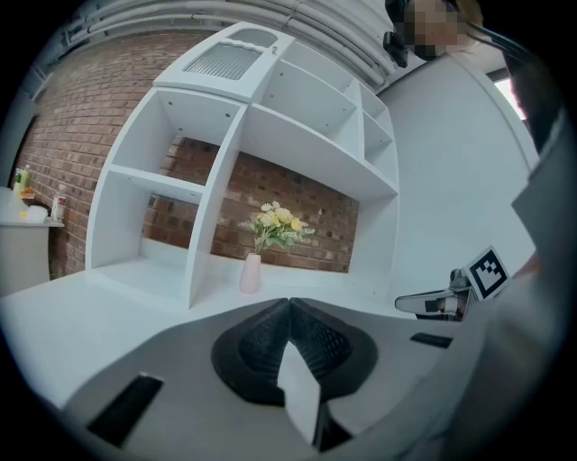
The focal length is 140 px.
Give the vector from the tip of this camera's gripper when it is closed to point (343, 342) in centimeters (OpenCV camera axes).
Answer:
(2.0, 0.3, -5.7)

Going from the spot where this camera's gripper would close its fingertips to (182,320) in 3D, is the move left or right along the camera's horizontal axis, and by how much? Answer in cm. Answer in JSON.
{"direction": "left", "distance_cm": 19.7}

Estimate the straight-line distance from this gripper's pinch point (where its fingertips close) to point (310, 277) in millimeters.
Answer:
516

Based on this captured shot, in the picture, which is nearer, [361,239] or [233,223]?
[233,223]

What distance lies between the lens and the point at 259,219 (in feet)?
1.593

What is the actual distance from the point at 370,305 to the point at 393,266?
0.197 meters

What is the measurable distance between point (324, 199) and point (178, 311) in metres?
0.751

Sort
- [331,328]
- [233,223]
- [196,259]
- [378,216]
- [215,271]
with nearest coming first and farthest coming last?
[331,328]
[196,259]
[215,271]
[233,223]
[378,216]

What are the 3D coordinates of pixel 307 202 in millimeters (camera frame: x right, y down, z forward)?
(104, -137, 688)

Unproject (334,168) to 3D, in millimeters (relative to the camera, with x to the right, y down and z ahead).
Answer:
(179, -232, 486)

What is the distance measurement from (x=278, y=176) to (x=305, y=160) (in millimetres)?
180

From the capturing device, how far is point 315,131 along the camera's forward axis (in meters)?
0.339

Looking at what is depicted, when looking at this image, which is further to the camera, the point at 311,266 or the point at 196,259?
the point at 311,266

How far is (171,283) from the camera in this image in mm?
282

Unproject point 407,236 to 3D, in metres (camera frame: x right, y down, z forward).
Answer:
(0.691, 0.046, 0.638)

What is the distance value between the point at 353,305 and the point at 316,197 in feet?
1.767

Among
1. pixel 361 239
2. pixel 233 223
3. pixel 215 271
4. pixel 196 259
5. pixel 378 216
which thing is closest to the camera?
pixel 196 259

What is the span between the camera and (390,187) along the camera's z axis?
19.33 inches

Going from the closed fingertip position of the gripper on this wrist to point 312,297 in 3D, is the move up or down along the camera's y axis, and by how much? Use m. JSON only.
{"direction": "down", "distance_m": 0.201}

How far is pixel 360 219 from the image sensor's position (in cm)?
71.0

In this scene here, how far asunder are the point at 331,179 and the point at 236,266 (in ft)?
1.749

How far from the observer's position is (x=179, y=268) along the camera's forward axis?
38.4cm

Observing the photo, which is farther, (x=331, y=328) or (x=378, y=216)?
(x=378, y=216)

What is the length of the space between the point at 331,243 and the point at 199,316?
691 millimetres

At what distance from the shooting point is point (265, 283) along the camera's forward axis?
0.507 metres

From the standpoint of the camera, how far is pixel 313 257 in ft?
2.309

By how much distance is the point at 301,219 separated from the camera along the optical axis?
0.674 m
